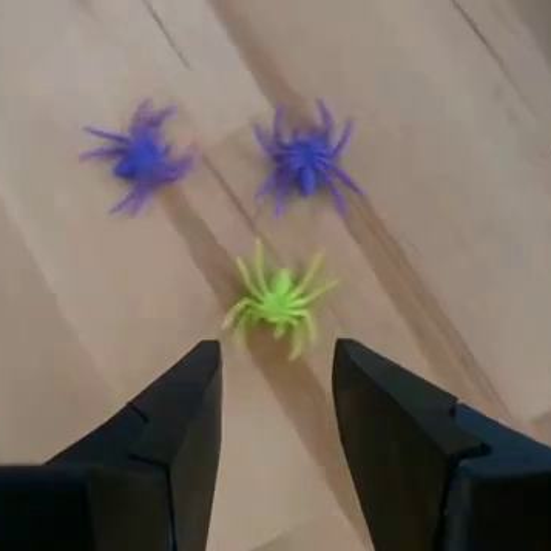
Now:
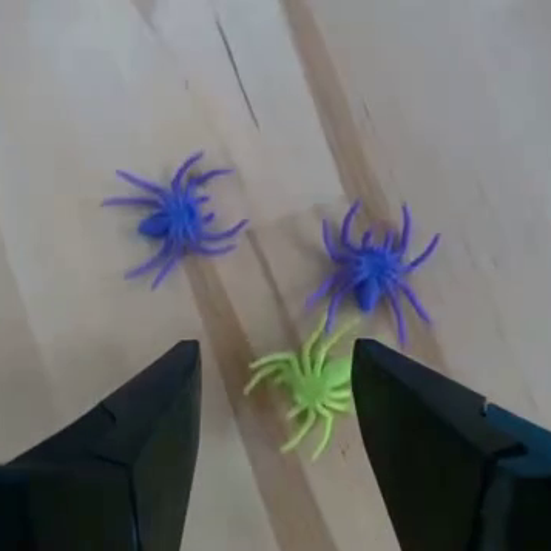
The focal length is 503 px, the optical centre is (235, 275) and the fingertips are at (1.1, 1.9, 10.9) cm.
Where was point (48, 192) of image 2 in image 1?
[35, 159]
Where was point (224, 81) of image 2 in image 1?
[155, 40]
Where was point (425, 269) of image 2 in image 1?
[348, 149]
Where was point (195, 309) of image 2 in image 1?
[171, 226]
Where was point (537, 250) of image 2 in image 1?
[436, 110]
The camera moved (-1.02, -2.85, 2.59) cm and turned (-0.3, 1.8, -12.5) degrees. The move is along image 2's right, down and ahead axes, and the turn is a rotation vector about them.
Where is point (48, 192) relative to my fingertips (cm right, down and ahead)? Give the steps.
Match in image 1: (35, 159)
Lens distortion: small
Corrected for the turn = (35, 159) rotated by (0.3, -1.8, 12.5) degrees = (47, 112)
Disparity in y = 112 - 192 = -80 px
Pixels from centre = 112 - 275 = -163 px
Depth = (focal length * move down - pixels from centre * move ahead) / disparity = (503 * (-2.85) - (-163) * 2.59) / (-80) = (-1433.55 - (-422.17)) / (-80) = -1011.38 / (-80) = 12.6 cm
Right of the camera = (x - centre x) * depth / focal length = (48 - 235) * 12.6 / 503 = -4.7 cm
Down from the camera = (y - centre y) * depth / focal length = (192 - 275) * 12.6 / 503 = -2.1 cm
Offset = (right, down, depth) - fingertips = (-4.7, -2.1, 12.6) - (1.1, 1.9, 10.9) = (-5.8, -4.0, 1.7) cm
Between the fingers? no
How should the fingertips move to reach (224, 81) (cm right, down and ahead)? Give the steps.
Match in image 1: (155, 40)
Lens distortion: small
Corrected for the turn = (155, 40) rotated by (0.3, -1.8, 12.5) degrees = (192, 22)
Disparity in y = 22 - 81 = -59 px
Pixels from centre = 22 - 275 = -253 px
Depth = (focal length * move down - pixels from centre * move ahead) / disparity = (503 * (-2.85) - (-253) * 2.59) / (-59) = (-1433.55 - (-655.27)) / (-59) = -778.28 / (-59) = 13.2 cm
Right of the camera = (x - centre x) * depth / focal length = (224 - 235) * 13.2 / 503 = -0.3 cm
Down from the camera = (y - centre y) * depth / focal length = (81 - 275) * 13.2 / 503 = -5.1 cm
Offset = (right, down, depth) - fingertips = (-0.3, -5.1, 13.2) - (1.1, 1.9, 10.9) = (-1.4, -7.0, 2.3) cm
Between the fingers? no
